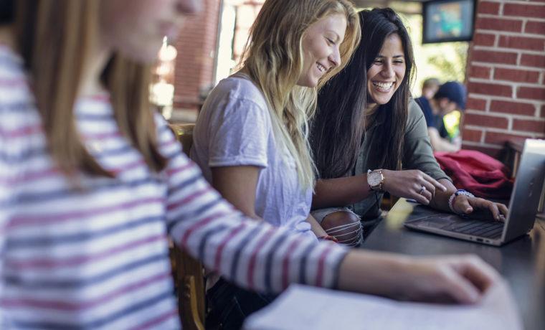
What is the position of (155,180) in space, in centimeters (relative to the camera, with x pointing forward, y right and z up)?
(108, -19, -3)

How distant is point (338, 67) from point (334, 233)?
588 mm

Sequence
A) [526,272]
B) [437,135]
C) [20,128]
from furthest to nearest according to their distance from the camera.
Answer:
[437,135], [526,272], [20,128]

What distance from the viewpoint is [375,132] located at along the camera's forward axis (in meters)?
2.78

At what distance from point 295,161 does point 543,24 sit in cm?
240

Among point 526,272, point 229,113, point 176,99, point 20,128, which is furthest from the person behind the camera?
point 176,99

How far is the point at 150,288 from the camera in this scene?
1.05m

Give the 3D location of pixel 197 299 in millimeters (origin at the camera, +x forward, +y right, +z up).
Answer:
(1604, -181, -324)

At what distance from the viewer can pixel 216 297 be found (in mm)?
1744

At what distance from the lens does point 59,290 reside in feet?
3.03

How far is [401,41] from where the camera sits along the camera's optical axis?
2816mm

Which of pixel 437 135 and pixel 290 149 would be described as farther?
pixel 437 135

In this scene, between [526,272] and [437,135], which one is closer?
[526,272]

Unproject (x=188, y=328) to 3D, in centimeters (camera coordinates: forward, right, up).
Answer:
(161, -20, -40)

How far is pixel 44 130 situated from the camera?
89cm

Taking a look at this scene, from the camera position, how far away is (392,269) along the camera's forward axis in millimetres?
1009

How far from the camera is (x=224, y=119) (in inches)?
67.9

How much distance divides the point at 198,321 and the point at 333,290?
25.0 inches

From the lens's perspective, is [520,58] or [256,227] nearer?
[256,227]

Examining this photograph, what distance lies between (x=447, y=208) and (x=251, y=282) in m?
1.25

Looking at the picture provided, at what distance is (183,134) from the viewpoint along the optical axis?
182 centimetres

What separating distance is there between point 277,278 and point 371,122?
5.99ft

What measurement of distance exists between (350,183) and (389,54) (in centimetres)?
70
